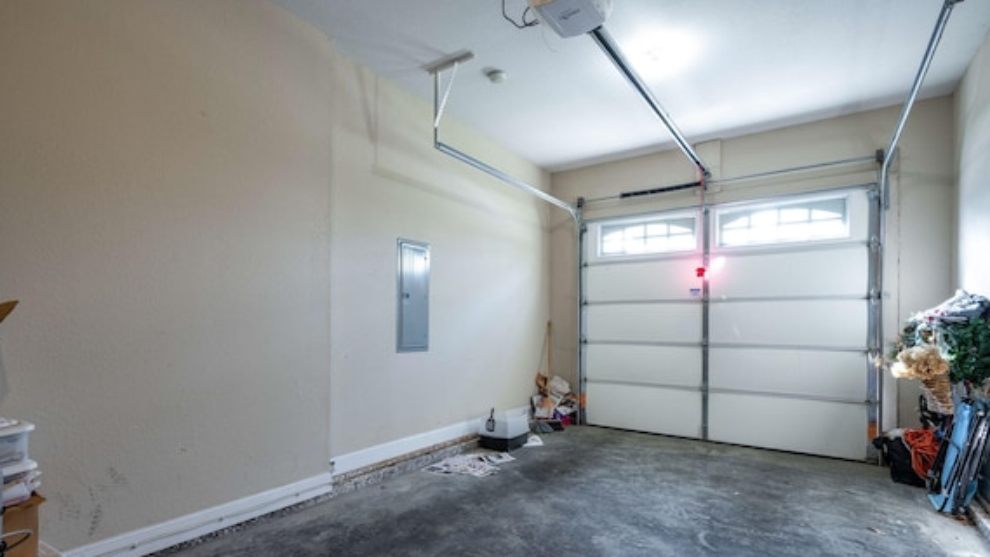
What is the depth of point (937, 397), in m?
3.281
